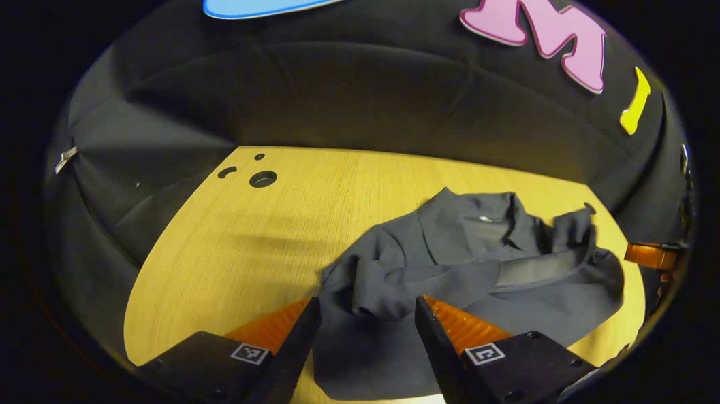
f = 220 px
- straight-line distance the point at 503,337 to the tabletop at pixel 239,241: 310 mm
- far object the point at 503,337 vs the tabletop at pixel 239,241: The tabletop at pixel 239,241
- depth to the point at 422,191: 366 mm
